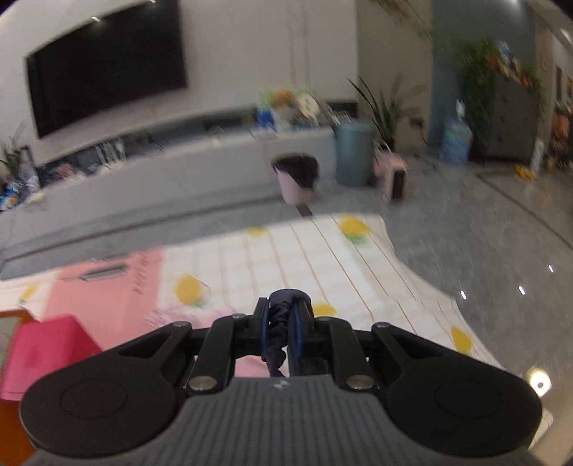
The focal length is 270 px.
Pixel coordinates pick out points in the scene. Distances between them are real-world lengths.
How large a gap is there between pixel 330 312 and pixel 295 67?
1.694m

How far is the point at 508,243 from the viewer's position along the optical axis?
1.057 meters

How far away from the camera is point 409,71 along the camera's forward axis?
1637 millimetres

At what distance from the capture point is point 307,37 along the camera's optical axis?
1.390 metres

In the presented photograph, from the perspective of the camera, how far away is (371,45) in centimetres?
148.4

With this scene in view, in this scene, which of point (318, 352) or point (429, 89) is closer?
point (318, 352)

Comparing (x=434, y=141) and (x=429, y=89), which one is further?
(x=434, y=141)

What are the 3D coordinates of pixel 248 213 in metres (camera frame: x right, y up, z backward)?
(-0.179, 0.153, -1.416)

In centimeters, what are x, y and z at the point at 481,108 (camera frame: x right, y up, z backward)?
(177.4, 118.5, -167.5)

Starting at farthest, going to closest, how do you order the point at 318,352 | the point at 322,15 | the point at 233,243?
the point at 322,15, the point at 233,243, the point at 318,352

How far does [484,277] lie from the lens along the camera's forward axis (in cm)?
90.0

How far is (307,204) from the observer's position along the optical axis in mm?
1450

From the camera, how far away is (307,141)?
5.157 ft

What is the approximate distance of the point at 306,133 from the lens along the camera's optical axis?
1576 mm

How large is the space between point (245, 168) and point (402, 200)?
0.956 meters

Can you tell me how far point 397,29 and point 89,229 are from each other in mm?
2621

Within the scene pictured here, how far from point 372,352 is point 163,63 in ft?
5.700

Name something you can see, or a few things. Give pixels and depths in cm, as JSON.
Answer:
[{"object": "dangling navy cloth", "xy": [281, 323], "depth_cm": 12.7}, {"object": "counter", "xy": [287, 258], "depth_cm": 46.5}]
